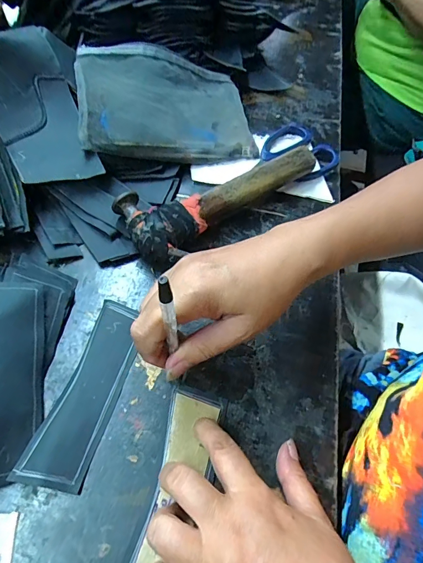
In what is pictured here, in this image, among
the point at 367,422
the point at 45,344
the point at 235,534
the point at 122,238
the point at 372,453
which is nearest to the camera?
the point at 235,534

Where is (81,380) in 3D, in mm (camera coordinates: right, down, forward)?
(-108, 81, 305)

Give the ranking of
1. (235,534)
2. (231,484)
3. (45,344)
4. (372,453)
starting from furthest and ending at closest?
(45,344) → (372,453) → (231,484) → (235,534)

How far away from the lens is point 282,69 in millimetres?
562

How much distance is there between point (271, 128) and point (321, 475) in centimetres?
40.8

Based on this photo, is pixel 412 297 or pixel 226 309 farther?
pixel 412 297

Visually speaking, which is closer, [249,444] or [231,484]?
[231,484]

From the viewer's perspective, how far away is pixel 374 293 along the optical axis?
1.993 feet

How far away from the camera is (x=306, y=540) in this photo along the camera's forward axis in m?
0.203

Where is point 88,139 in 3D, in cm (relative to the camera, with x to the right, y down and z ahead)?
(-12.6, -14.6, 37.8)

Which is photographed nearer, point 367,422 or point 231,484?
point 231,484

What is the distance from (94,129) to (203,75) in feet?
0.548

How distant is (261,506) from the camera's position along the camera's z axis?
0.706 ft

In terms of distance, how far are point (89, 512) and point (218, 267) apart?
195 millimetres

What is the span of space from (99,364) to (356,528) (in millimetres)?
223

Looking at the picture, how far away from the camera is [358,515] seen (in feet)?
0.812

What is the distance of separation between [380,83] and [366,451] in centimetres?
77.1

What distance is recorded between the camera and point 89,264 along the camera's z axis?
0.370 meters

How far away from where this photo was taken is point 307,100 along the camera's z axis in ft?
1.737

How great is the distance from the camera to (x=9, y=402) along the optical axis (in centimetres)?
27.7

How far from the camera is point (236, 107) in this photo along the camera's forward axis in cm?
46.8

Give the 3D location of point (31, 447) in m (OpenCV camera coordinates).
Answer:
(-0.134, 0.123, 0.274)

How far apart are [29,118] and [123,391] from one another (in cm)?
29.2
